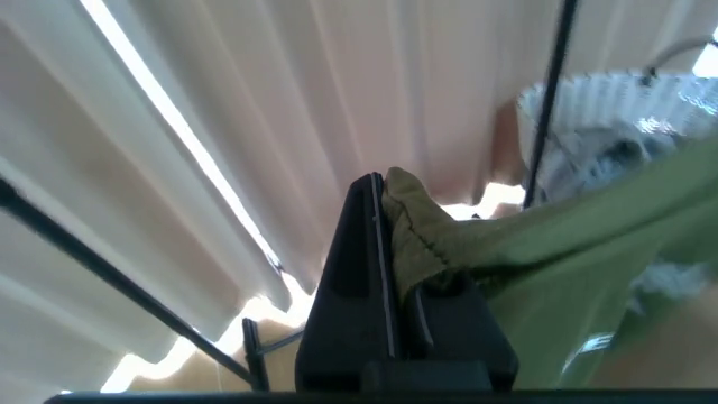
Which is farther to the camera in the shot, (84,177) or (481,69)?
(481,69)

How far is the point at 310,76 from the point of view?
0.633m

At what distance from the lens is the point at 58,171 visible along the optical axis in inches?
22.75

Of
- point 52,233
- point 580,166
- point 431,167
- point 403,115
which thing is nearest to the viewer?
point 52,233

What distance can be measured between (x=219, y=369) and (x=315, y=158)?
67.5cm

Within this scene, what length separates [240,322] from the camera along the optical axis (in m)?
1.053

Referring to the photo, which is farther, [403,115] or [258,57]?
[403,115]

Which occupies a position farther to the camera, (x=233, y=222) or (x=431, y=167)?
(x=431, y=167)

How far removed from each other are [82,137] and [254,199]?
300mm

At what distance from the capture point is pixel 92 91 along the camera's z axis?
53.5 cm

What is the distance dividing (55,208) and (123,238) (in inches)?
5.06

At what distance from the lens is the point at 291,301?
3.431ft

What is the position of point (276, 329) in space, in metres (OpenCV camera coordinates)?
(-0.219, 0.367, 1.038)

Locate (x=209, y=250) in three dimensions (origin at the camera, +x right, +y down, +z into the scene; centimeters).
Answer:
(-34.3, 12.2, 87.1)

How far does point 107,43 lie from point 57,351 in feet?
2.599

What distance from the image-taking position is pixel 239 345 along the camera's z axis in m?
1.019

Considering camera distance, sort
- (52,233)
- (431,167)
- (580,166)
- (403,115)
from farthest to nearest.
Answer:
1. (431,167)
2. (403,115)
3. (580,166)
4. (52,233)

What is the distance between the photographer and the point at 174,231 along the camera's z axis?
2.586ft

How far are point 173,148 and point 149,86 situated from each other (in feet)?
0.370

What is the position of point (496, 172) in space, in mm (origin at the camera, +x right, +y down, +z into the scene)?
(398, -75, 1034)

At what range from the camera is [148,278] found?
78.6 centimetres

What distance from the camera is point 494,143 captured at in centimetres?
94.7

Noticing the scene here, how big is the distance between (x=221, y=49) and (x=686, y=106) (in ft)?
2.976
